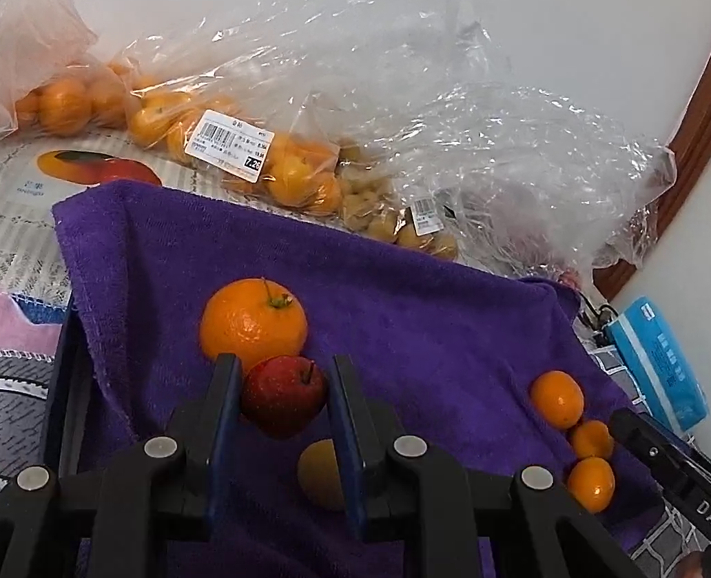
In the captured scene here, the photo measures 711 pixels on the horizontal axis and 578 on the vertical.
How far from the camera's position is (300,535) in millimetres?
128

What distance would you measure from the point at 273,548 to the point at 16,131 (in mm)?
274

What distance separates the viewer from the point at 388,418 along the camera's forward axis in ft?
0.31

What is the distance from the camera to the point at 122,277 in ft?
0.45

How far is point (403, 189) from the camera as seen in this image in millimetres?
314

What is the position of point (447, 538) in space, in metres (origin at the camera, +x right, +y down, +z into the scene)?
(0.016, 0.039, 0.057)

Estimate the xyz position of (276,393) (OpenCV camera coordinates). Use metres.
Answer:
(-0.020, 0.027, 0.107)

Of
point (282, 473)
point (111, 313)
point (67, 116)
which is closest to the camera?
point (111, 313)

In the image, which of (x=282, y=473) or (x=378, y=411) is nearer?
(x=378, y=411)

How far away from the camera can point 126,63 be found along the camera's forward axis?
0.825 feet

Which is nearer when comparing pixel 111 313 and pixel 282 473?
pixel 111 313

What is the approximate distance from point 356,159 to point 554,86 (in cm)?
28.2

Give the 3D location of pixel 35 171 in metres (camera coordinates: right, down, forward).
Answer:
(-0.180, -0.066, 0.184)

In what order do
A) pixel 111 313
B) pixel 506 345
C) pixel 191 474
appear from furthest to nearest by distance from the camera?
pixel 506 345 → pixel 111 313 → pixel 191 474

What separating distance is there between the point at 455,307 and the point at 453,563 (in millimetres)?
240

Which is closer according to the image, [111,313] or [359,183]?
[111,313]

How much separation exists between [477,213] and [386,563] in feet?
0.89

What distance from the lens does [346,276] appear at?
238mm

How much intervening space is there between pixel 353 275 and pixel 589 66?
0.42 m

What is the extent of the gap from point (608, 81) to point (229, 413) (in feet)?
1.86

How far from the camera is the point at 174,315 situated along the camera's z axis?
16.9cm

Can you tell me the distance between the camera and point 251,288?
6.19 inches

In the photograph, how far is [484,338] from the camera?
0.28 meters
